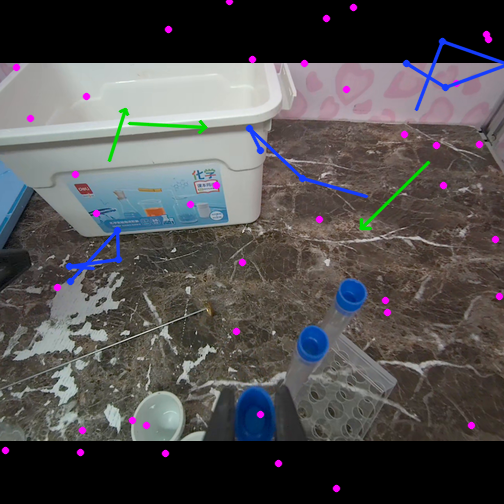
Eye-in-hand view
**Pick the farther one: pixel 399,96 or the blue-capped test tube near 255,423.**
Pixel 399,96 is deeper.

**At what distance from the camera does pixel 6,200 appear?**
Roughly 447 millimetres from the viewpoint.

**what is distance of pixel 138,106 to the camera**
432 millimetres, roughly.

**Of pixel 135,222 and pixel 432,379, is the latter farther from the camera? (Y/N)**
N

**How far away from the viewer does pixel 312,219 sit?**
Maybe 398 millimetres.

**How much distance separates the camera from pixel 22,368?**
The depth is 294 millimetres.

